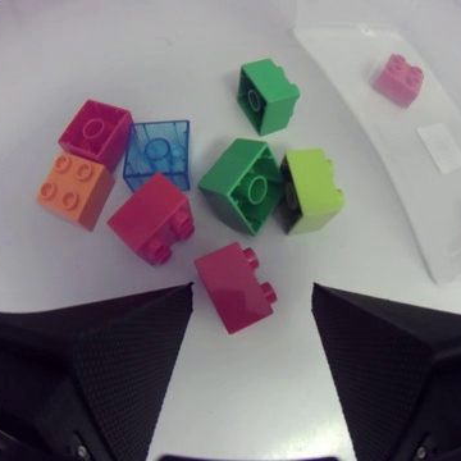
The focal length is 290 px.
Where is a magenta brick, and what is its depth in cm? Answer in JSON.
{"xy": [95, 132], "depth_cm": 13.9}
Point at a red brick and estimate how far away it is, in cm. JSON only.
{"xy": [236, 286], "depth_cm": 10.9}
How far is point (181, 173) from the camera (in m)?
0.130
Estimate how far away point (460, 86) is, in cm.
22.2
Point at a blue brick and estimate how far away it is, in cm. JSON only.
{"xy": [158, 151], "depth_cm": 13.5}
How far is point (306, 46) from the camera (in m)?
0.203
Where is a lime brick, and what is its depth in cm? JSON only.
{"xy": [311, 190], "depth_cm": 12.6}
